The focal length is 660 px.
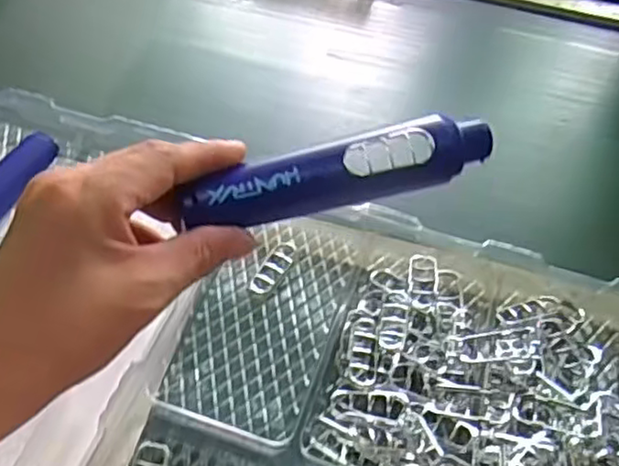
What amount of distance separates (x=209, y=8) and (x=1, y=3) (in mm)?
233

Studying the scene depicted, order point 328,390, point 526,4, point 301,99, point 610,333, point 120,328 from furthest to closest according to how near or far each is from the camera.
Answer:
point 526,4 > point 301,99 > point 610,333 > point 328,390 > point 120,328

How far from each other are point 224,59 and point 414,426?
1.444ft

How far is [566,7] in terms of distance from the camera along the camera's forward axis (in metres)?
0.83

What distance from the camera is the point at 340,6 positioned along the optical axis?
820 millimetres

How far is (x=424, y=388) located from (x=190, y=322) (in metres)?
0.17

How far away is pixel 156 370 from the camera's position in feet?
1.47

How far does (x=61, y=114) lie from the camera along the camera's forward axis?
58.9 cm

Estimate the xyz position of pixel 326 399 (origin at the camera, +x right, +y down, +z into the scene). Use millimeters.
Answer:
(11, 112, 444)

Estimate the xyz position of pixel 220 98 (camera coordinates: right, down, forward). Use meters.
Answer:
(-0.091, -0.137, 0.677)

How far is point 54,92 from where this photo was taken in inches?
25.04

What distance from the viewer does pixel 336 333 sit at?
466mm

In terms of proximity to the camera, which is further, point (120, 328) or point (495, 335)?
point (495, 335)

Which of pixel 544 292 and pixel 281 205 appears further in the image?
pixel 544 292

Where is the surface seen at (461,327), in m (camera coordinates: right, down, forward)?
(0.111, 0.070, 0.485)

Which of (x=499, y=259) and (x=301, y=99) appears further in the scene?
(x=301, y=99)

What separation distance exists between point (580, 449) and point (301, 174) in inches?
9.82

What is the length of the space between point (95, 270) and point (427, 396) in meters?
0.26

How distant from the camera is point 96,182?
274 millimetres

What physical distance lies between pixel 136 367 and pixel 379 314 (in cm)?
17.3

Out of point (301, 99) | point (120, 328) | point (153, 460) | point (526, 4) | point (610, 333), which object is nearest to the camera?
point (120, 328)

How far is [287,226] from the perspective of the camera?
21.35 inches

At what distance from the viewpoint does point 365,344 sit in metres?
0.47
